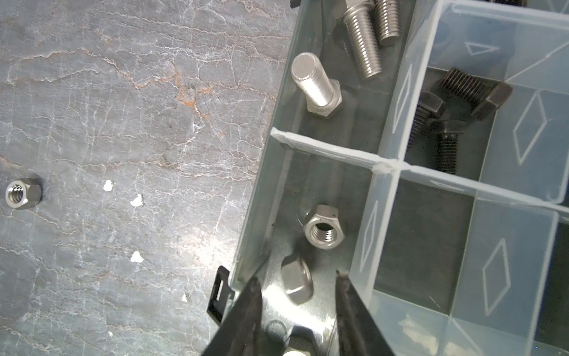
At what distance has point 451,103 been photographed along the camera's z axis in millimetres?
139

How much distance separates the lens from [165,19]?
184 millimetres

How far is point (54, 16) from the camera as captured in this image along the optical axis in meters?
0.205

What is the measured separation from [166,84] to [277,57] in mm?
94

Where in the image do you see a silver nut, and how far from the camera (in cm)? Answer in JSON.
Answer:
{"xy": [296, 283], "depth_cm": 15.4}

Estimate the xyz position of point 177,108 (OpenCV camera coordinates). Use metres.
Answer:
(-0.085, -0.052, 0.181)

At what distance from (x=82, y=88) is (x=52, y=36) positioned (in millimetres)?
58

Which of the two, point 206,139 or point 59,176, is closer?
point 206,139

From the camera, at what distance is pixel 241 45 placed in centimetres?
17.1

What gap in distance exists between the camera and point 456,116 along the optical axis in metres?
0.139

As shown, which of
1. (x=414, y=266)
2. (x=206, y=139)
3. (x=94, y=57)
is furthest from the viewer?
(x=94, y=57)

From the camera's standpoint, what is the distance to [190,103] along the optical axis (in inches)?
7.03

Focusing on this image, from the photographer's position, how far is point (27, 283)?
20.5 cm

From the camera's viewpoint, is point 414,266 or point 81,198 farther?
point 81,198

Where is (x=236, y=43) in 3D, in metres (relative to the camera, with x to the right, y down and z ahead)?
(-0.037, -0.099, 0.172)

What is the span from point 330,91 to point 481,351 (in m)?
0.146

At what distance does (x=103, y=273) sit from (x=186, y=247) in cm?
7.5

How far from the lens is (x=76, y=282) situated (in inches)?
7.74
